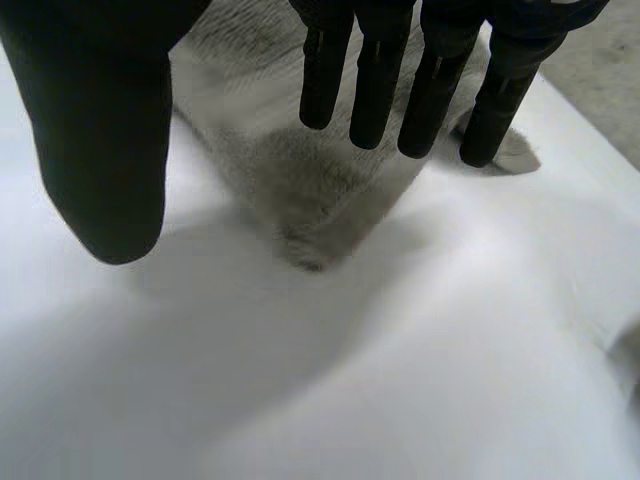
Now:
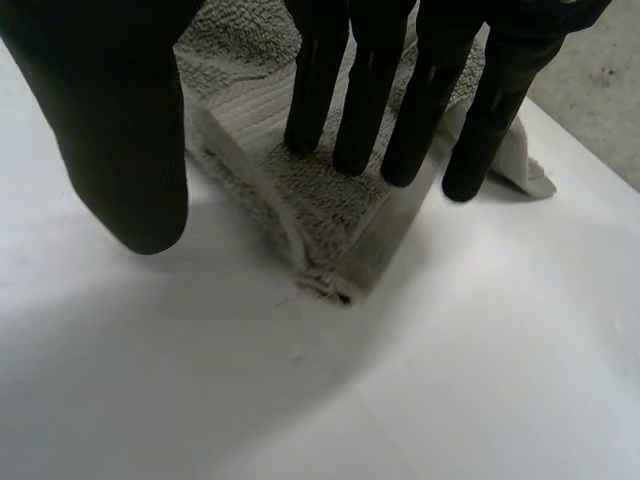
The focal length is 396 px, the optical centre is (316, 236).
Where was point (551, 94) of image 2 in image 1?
[561, 70]
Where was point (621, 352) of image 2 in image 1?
[574, 307]
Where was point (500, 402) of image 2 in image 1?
[456, 338]
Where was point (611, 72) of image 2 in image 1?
[621, 48]
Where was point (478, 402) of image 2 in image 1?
[437, 336]
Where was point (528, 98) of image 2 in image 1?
[538, 72]
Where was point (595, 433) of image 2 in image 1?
[535, 367]
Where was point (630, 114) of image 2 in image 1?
[636, 91]
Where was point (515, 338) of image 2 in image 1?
[478, 290]
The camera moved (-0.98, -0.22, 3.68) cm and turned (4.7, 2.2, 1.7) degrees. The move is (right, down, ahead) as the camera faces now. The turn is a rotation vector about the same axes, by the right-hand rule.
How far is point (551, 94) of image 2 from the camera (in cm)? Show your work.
Match in image 1: (561, 70)
Lens distortion: small
Without the rotation = (561, 70) rotated by (-4.7, -2.2, -1.7) degrees = (529, 104)
Parallax in x = 529 - 551 = -22 px
Pixels from centre = 529 - 316 = 213 px
Depth = (focal length * move right - pixels from centre * move ahead) / parallax = (396 * (-0.98) - 213 * 3.68) / (-22) = (-388.08 - 783.84) / (-22) = -1171.92 / (-22) = 53.3 cm
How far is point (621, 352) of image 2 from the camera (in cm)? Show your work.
Match in image 1: (574, 307)
Lens distortion: small
Without the rotation = (574, 307) rotated by (-4.7, -2.2, -1.7) degrees = (559, 331)
Parallax in x = 559 - 621 = -62 px
Pixels from centre = 559 - 316 = 243 px
Depth = (focal length * move right - pixels from centre * move ahead) / parallax = (396 * (-0.98) - 243 * 3.68) / (-62) = (-388.08 - 894.24) / (-62) = -1282.32 / (-62) = 20.7 cm
